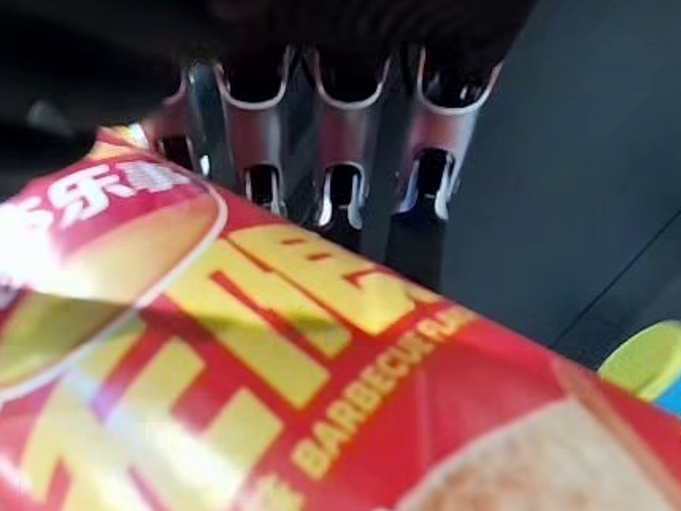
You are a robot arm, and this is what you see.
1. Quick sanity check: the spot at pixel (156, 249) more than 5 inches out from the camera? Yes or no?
No.
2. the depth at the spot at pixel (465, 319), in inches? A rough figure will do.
3 inches.
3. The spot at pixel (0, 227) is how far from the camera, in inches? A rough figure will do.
3 inches.
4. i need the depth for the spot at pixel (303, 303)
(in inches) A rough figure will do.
3 inches.
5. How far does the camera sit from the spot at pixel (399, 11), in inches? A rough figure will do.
3 inches.
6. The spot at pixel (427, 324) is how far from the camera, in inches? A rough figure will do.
3 inches.
